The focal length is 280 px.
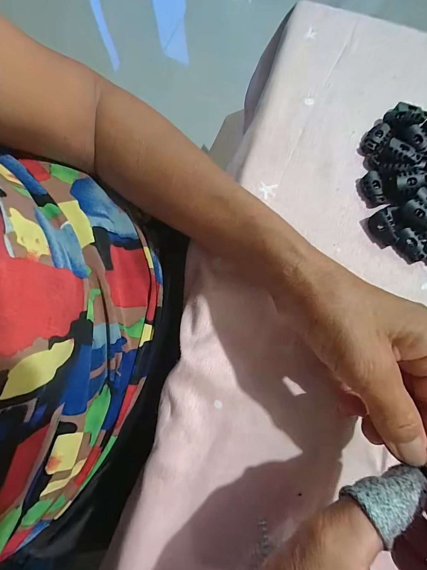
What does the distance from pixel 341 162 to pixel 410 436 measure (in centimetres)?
21.7

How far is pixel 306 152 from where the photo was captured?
25.0 cm

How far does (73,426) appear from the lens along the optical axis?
0.579 feet

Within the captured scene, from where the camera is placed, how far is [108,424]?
204mm

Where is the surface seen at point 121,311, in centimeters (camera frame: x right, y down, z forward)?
(-7.0, 2.0, 21.2)

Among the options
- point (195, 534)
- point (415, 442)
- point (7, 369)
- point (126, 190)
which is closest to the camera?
point (7, 369)

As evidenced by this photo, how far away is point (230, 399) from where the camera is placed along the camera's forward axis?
203 mm

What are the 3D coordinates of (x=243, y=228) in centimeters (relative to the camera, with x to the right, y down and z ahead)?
(1.9, -3.6, 17.7)

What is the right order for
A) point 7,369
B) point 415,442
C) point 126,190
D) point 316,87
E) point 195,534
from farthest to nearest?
point 316,87 → point 126,190 → point 195,534 → point 415,442 → point 7,369

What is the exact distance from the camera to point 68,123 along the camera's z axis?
0.608ft

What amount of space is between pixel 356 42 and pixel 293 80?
8.1cm

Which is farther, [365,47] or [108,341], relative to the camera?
[365,47]

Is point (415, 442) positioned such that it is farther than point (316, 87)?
No

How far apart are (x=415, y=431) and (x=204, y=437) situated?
127 mm

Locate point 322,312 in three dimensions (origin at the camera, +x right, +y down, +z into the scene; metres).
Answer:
(0.056, 0.014, 0.145)

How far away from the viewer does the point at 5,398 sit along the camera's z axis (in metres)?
0.117

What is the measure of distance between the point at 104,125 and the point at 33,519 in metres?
0.274

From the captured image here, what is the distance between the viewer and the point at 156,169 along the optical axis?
205mm

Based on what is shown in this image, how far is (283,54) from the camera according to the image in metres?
0.275

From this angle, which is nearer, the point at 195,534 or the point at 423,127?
the point at 195,534

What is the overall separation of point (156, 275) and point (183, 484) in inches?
6.10

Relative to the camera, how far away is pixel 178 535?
188 mm

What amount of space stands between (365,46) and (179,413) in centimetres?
37.1
